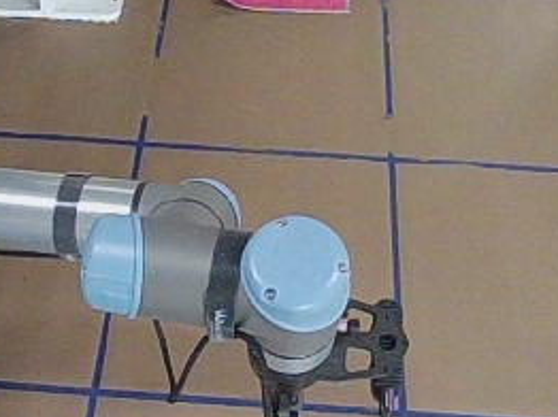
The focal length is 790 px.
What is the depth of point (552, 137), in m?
1.265
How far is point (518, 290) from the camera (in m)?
1.109
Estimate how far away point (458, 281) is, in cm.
111.8
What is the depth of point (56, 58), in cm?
135.6
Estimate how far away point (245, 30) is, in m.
1.397
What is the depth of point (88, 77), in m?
1.335
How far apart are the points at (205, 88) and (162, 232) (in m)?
0.771
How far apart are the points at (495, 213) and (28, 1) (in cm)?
88.3
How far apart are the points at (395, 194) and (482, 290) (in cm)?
19.1
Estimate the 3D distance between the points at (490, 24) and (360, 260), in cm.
55.4
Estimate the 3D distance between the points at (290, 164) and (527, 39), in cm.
50.9
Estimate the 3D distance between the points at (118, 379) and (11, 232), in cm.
39.3
